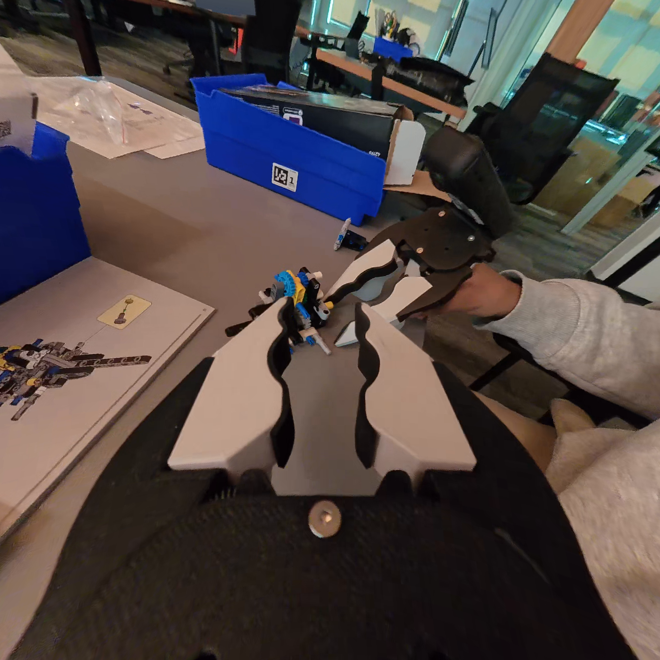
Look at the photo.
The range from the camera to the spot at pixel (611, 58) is 385 centimeters.
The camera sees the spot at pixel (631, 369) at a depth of 28 centimeters.
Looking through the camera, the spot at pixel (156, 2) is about 155 centimeters away.
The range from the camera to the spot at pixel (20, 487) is 15 centimeters.
